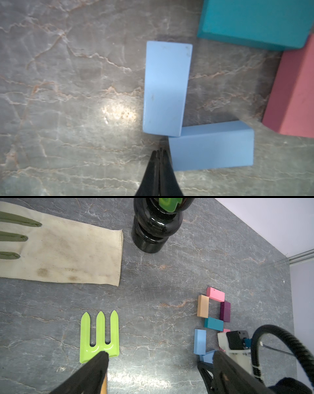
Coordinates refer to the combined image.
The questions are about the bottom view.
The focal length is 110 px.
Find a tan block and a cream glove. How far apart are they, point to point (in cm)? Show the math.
Tan block: pixel (203, 306), depth ≈ 31.7 cm
Cream glove: pixel (59, 252), depth ≈ 21.5 cm
Difference in the image plane ≈ 34.0 cm
Depth difference = 31.7 − 21.5 = 10.2 cm
Distance = √(difference in the image plane² + depth difference²) = √(34.0² + 10.2²) = 35.5 cm
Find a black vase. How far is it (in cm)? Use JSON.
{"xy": [156, 226], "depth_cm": 21.1}
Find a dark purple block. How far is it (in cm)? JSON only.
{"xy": [225, 311], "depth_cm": 34.6}
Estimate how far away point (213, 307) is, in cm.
34.9
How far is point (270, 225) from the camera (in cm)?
48.7
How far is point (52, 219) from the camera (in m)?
0.223
